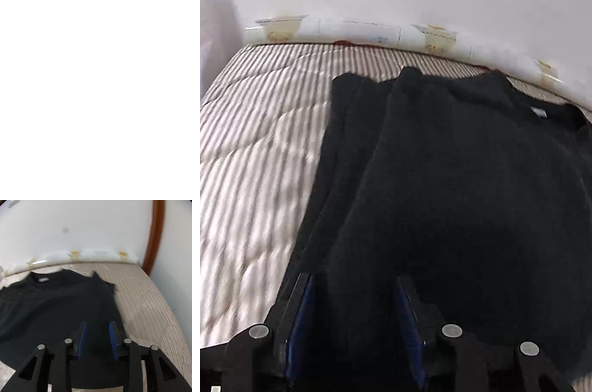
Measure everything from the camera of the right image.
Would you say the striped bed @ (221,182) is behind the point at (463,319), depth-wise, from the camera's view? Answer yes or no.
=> yes
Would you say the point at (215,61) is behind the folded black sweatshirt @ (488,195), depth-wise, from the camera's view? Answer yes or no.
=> yes
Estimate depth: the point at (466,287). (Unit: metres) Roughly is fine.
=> 0.15 m
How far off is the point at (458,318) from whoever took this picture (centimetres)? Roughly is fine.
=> 14 cm
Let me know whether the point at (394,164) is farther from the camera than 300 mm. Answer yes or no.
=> no
